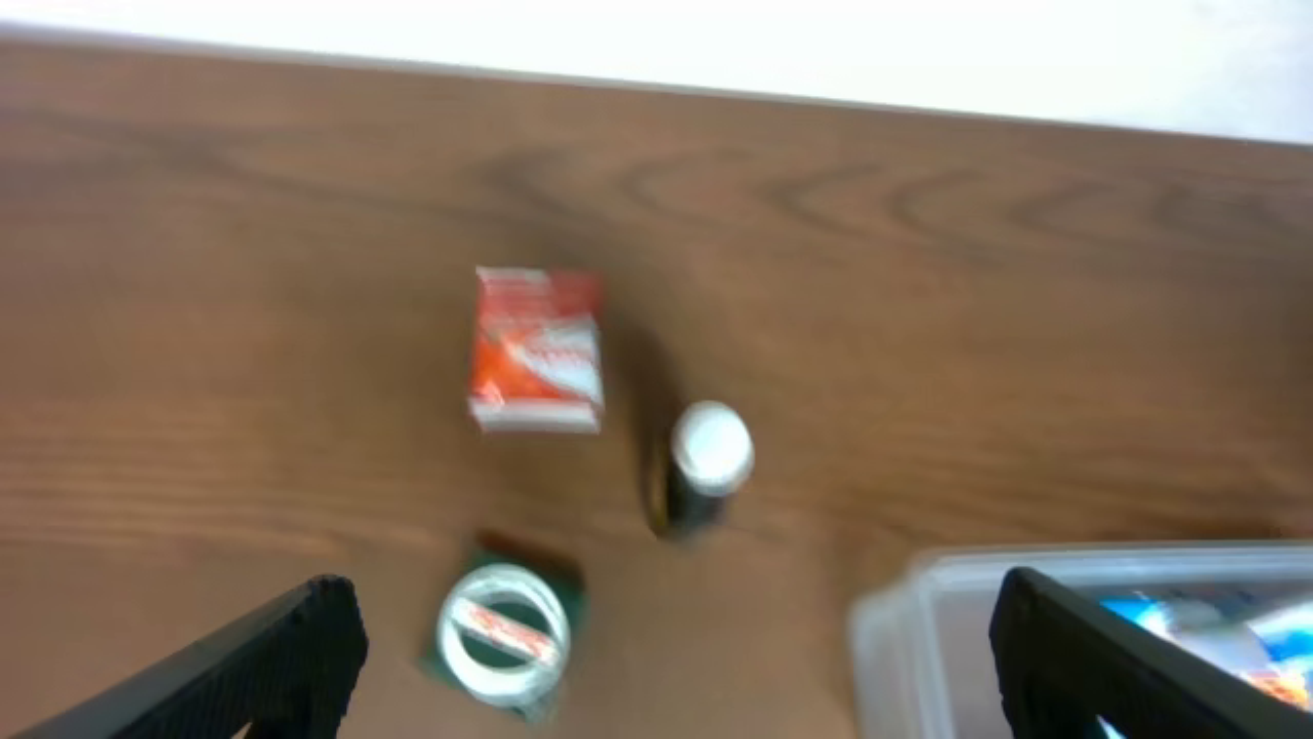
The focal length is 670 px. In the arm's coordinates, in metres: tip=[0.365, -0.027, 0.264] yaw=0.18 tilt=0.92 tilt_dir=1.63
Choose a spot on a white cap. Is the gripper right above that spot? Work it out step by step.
White cap: pixel (712, 442)
Where the gripper would land: (573, 670)
Gap right in the image ~ 0.047 m
Gap up in the image ~ 0.085 m
Image right, in the arm's axes = (cos(yaw), sin(yaw)) = (cos(0.18), sin(0.18)) = (0.984, 0.179)
Image up, in the arm's axes = (-sin(yaw), cos(yaw)) = (-0.179, 0.984)
Move = gap right * image right + gap up * image up = 0.047 * (0.984, 0.179) + 0.085 * (-0.179, 0.984) = (0.031, 0.092) m
New position = tip + move = (0.365, -0.027) + (0.031, 0.092) = (0.396, 0.065) m
Distance to move = sqrt(0.031**2 + 0.092**2) = 0.097 m
Lined up (within 0.02 m)? 0.097 >= 0.02, so no
